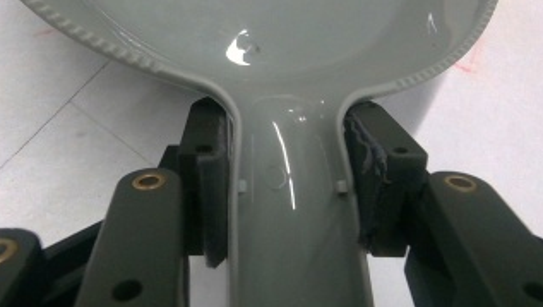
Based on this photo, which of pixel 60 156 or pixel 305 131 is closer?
pixel 305 131

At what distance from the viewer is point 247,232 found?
0.281 feet

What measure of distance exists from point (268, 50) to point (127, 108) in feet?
0.18

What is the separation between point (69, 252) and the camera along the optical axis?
6.7 cm

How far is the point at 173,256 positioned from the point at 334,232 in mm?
42

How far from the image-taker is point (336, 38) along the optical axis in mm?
135

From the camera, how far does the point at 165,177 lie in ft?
0.24

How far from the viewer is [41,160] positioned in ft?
0.39

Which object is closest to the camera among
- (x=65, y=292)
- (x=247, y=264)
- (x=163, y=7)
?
(x=65, y=292)

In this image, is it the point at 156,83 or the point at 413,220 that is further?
the point at 156,83

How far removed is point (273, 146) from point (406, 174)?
3.3 cm

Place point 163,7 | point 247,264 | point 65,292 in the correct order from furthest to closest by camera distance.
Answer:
point 163,7, point 247,264, point 65,292

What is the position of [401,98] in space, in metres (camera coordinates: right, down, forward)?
(0.054, -0.023, 0.157)

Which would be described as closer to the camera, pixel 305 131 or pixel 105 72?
pixel 305 131

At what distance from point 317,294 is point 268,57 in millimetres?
78

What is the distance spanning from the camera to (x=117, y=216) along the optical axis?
6.3 centimetres

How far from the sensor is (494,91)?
0.17 m

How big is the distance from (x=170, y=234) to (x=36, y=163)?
8.5cm

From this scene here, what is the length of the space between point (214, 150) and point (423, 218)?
0.04 metres

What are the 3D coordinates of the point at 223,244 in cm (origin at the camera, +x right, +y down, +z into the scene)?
(-1.1, 2.1, 8.4)

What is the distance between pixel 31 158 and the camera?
0.392 feet

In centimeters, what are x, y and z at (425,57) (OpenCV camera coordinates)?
(4.6, -2.9, 11.3)

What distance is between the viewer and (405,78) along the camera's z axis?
0.344 ft
